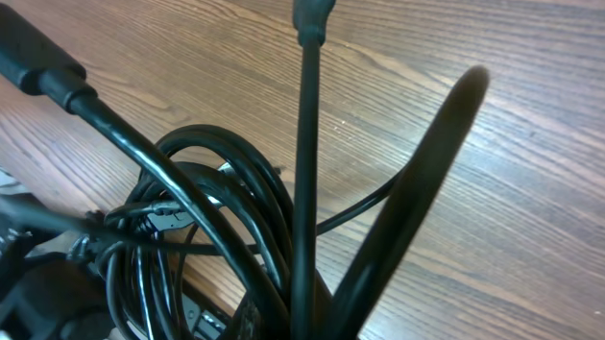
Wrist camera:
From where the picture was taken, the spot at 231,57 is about 409 millimeters away.
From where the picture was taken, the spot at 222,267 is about 408 millimeters away.
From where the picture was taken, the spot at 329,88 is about 362 millimeters away.
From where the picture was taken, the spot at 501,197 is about 300 millimeters away.
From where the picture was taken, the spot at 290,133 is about 378 millimeters away.
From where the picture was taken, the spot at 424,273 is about 323 millimeters away.
